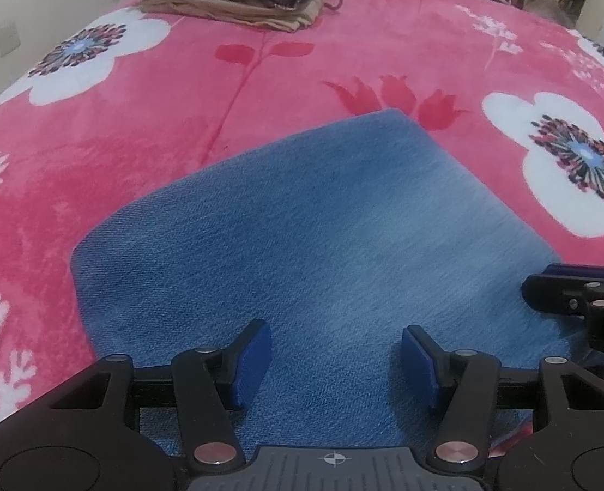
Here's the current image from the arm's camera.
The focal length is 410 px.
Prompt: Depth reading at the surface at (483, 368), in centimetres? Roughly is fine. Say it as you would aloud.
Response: Nine centimetres.

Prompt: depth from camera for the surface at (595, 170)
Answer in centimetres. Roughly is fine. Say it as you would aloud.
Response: Thirty-two centimetres.

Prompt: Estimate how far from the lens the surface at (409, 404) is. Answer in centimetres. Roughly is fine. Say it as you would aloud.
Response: Fifteen centimetres.

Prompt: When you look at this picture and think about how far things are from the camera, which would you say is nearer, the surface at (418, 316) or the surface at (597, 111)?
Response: The surface at (418, 316).

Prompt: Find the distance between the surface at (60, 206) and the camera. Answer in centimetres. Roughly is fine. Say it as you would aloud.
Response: Twenty-five centimetres.

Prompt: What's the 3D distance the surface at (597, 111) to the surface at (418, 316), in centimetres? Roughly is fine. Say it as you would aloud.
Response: Forty-five centimetres.

